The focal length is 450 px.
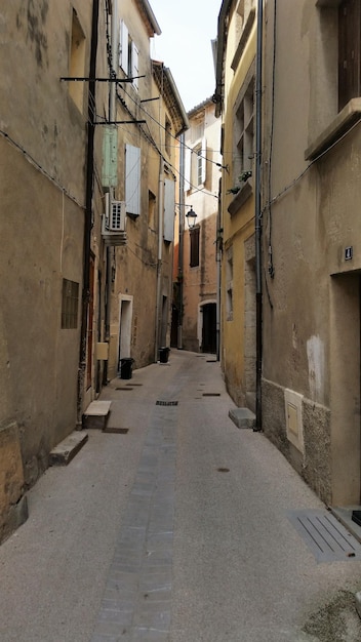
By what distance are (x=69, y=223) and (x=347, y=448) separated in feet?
14.0

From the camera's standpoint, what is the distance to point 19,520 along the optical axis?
12.0ft

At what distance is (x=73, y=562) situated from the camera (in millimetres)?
3164

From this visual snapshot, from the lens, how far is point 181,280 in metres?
25.6

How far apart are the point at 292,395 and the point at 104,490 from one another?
90.4 inches

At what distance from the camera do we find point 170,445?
6.18 m

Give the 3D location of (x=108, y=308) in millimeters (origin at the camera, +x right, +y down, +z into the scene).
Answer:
(-1840, -326, 11461)

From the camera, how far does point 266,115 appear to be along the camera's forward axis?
22.4ft

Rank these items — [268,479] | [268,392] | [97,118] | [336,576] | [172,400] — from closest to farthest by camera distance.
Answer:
[336,576] < [268,479] < [268,392] < [97,118] < [172,400]

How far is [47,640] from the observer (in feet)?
7.79

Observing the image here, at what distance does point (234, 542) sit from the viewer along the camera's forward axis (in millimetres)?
3488

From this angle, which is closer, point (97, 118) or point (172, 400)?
point (97, 118)

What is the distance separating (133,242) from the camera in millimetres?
14883

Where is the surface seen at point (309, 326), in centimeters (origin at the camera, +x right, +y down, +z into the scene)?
(134, 6, 469)

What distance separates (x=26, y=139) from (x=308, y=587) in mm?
4301

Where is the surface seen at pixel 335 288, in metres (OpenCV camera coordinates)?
(1.42, -0.29, 4.11)

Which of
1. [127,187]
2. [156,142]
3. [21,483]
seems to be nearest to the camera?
[21,483]

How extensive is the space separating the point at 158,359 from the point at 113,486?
44.2 feet

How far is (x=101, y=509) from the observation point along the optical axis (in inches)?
161

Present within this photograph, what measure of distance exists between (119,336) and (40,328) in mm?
9308

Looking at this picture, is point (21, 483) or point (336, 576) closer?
point (336, 576)

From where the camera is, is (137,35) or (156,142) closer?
(137,35)

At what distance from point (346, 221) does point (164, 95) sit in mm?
17565
